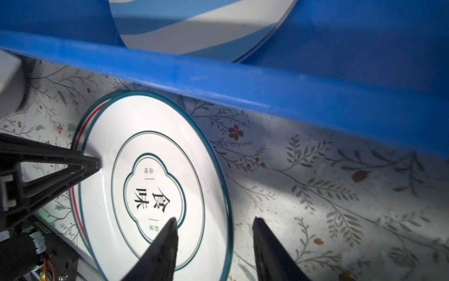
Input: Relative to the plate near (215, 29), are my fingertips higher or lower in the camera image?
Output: lower
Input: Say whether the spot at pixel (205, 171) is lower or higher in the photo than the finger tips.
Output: higher
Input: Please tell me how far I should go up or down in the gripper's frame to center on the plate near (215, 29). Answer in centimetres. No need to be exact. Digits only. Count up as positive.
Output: 10
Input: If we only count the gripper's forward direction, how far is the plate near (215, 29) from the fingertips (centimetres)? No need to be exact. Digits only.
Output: 10
